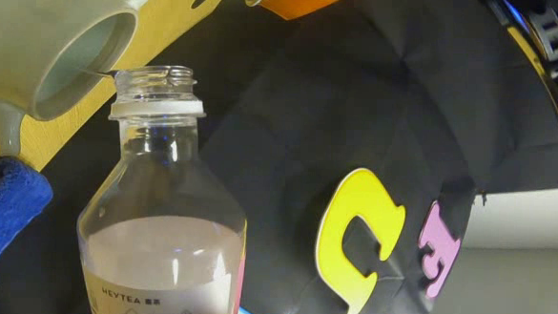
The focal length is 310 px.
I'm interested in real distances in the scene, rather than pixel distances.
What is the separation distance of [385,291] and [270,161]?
0.522 m

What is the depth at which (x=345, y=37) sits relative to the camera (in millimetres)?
656

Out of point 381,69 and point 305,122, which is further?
point 381,69

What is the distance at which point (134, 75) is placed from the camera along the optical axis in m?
0.083

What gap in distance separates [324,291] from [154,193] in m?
0.579

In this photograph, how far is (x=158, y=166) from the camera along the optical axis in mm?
89

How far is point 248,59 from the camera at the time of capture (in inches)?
21.72

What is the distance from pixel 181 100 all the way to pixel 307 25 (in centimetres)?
61.5

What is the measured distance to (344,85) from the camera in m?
0.667

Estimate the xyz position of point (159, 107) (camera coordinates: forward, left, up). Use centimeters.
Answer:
(8.4, 3.4, 1.7)

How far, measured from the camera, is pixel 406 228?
76.0 centimetres

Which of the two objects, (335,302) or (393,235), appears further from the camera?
(393,235)

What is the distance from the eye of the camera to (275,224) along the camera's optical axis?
19.98 inches

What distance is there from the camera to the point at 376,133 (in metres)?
0.706

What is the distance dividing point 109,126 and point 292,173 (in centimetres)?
32.1

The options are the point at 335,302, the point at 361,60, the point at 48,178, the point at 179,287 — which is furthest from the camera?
the point at 361,60

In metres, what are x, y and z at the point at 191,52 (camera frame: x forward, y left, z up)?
(0.502, 0.141, 0.215)
